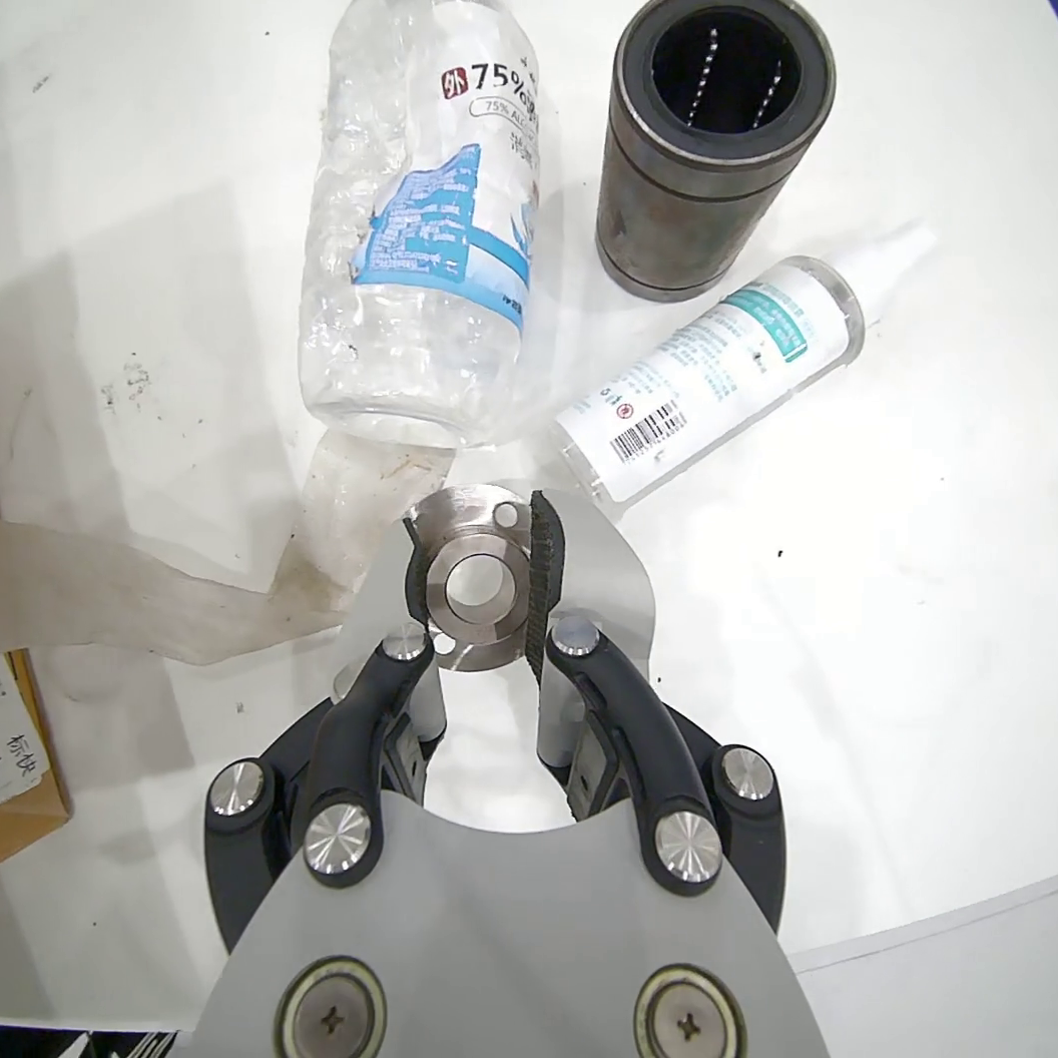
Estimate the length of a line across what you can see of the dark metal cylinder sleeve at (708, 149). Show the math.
Physical span ≈ 4.7 cm
Edge pixels: (606, 138), (801, 159)
Apparent span = √((801 - 606)² + (159 - 138)²) = 196 px
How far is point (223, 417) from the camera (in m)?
0.190
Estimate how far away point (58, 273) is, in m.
0.197
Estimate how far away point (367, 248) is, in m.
0.128
